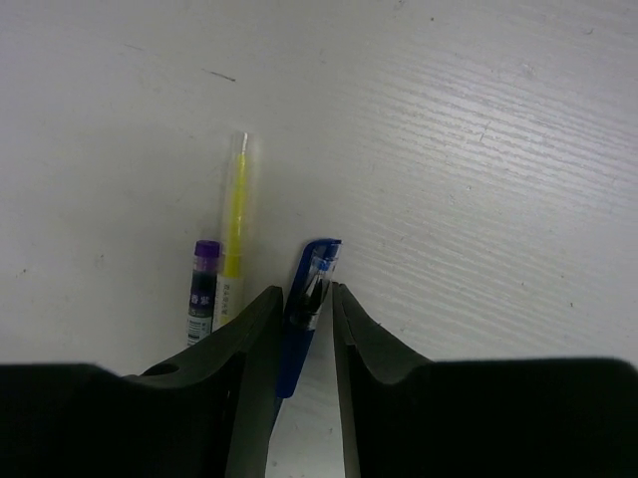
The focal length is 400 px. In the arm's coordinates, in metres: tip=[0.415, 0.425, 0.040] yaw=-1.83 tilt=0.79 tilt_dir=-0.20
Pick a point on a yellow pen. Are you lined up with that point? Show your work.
Yellow pen: pixel (229, 296)
Where the gripper would land if it went straight down: (307, 292)
Error right in the image ≈ -0.029 m
Error up in the image ≈ 0.000 m
Image right, in the arm's axes = (cos(yaw), sin(yaw)) = (cos(-1.83), sin(-1.83)) = (-0.256, -0.967)
Image up, in the arm's axes = (-sin(yaw), cos(yaw)) = (0.967, -0.256)
Move = error right · image right + error up · image up = -0.029 · (-0.256, -0.967) + 0.000 · (0.967, -0.256) = (0.007, 0.028) m
New position = tip + move = (0.415, 0.425) + (0.007, 0.028) = (0.422, 0.453) m
Length of the move = √(0.007² + 0.028²) = 0.029 m
Lined up (within 0.02 m)? 0.029 ≥ 0.02, so no
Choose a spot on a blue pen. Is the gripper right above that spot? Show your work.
Blue pen: pixel (311, 284)
Where the gripper would land if it went straight down: (307, 292)
Error right in the image ≈ 0.002 m
Error up in the image ≈ 0.004 m
Image right, in the arm's axes = (cos(yaw), sin(yaw)) = (cos(-1.83), sin(-1.83)) = (-0.256, -0.967)
Image up, in the arm's axes = (-sin(yaw), cos(yaw)) = (0.967, -0.256)
Move = error right · image right + error up · image up = 0.002 · (-0.256, -0.967) + 0.004 · (0.967, -0.256) = (0.003, -0.003) m
New position = tip + move = (0.415, 0.425) + (0.003, -0.003) = (0.418, 0.422) m
Length of the move = √(0.003² + (-0.003)²) = 0.004 m
Lined up (within 0.02 m)? 0.004 < 0.02, so yes
